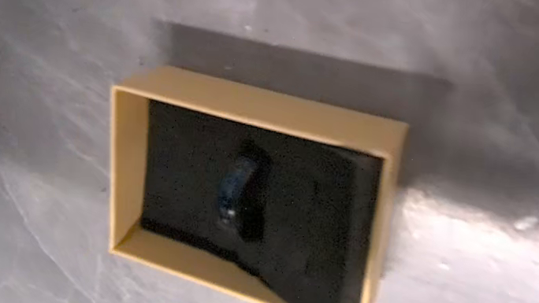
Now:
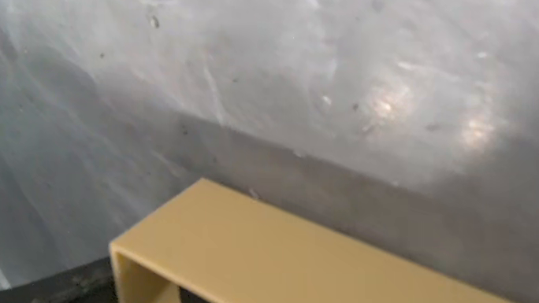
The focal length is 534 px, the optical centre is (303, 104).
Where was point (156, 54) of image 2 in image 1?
[123, 6]
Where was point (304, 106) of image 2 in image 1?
[233, 34]
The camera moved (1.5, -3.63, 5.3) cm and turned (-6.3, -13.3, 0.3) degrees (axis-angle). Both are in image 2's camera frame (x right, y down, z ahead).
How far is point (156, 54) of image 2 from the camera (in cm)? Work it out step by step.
In image 1: (123, 6)
Lens distortion: small, but non-square pixels can throw off triangulation
Estimated depth ≈ 11.6 cm
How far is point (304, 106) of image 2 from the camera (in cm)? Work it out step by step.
In image 1: (233, 34)
Lens distortion: small
Without the rotation = (233, 34) rotated by (6.3, 13.3, -0.3) degrees = (357, -27)
Shift in y = -27 - 106 = -133 px
Pixels from centre = -27 - 104 = -131 px
Depth = (focal length · move down - pixels from centre · move ahead) / shift = (534 · (-3.63) - (-131) · 5.3) / (-133) = (-1938.42 - (-694.3)) / (-133) = -1244.12 / (-133) = 9.4 cm
